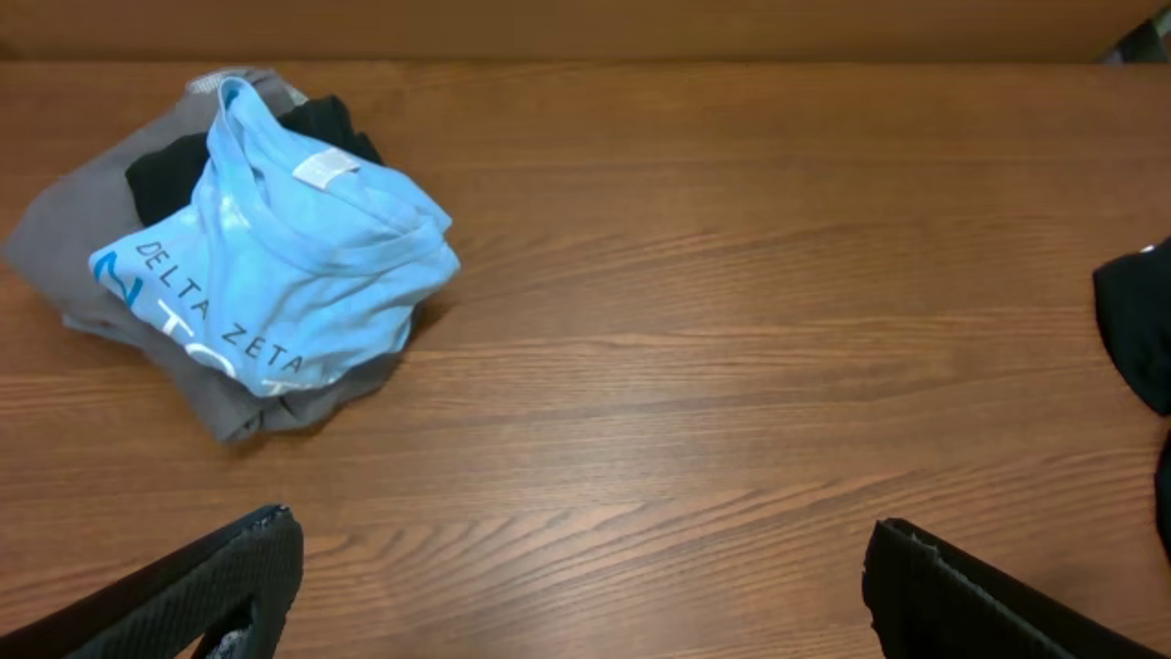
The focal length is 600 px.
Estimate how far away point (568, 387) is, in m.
0.56
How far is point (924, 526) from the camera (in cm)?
55.2
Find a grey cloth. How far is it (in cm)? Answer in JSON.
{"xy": [79, 216], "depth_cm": 45.3}
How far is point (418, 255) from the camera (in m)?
0.48
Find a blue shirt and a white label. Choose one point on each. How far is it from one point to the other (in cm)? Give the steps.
Blue shirt: pixel (282, 275), depth ≈ 40.9 cm
White label: pixel (326, 163), depth ≈ 44.4 cm
Offset in the image plane ≈ 8.8 cm
Depth offset = 44.4 − 40.9 = 3.5 cm
Distance = √(offset in the image plane² + depth offset²) = √(8.8² + 3.5²) = 9.5 cm
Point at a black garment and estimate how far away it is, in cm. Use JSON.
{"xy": [165, 172], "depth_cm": 45.0}
